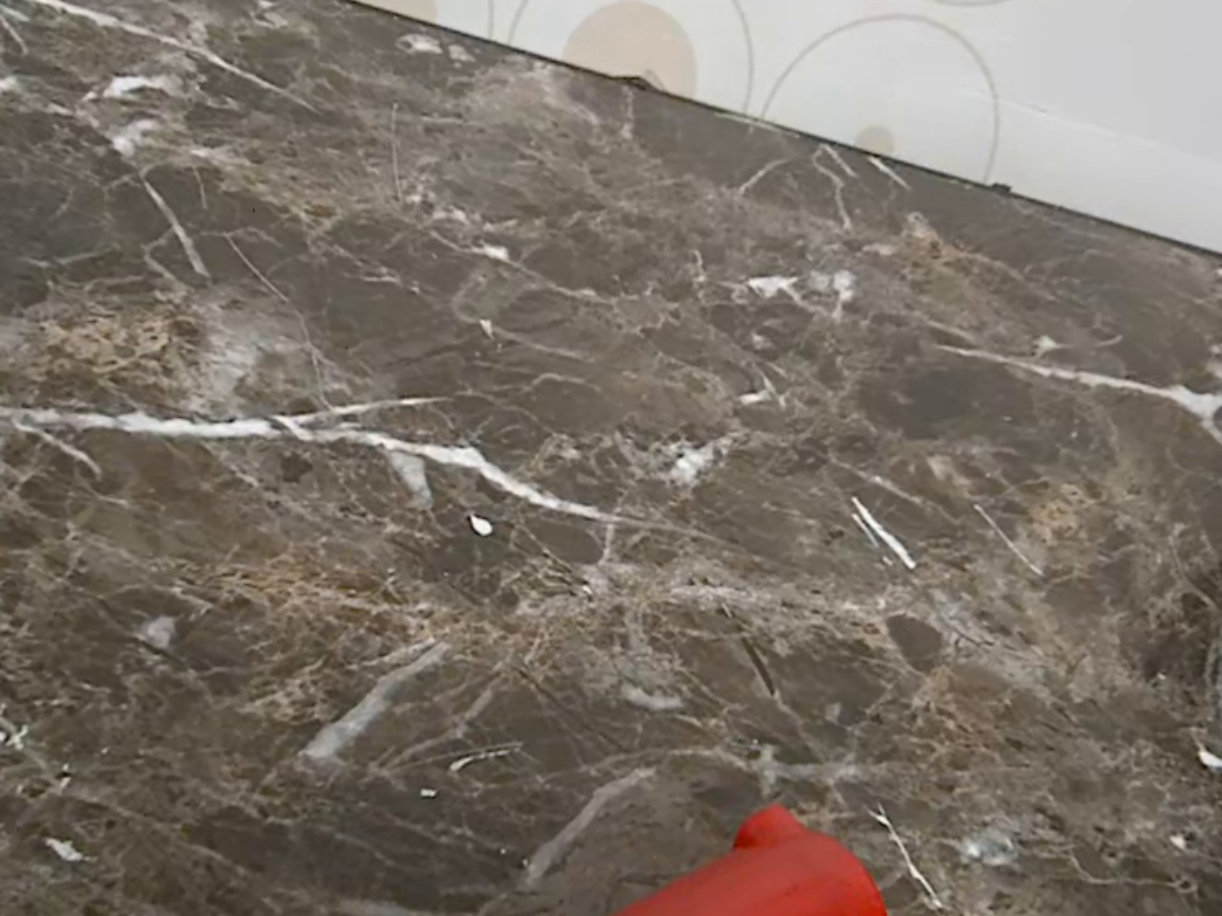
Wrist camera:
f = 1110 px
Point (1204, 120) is 1.1 inches above the countertop.
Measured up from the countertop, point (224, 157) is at 0.0 inches.
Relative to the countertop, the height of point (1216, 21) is 2.5 inches.
